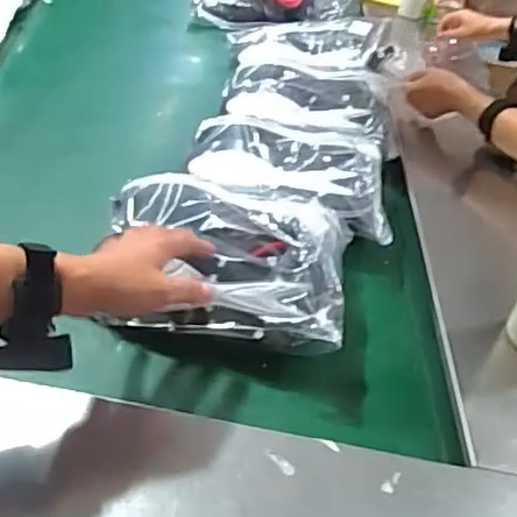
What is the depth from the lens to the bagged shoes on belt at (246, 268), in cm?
75.4
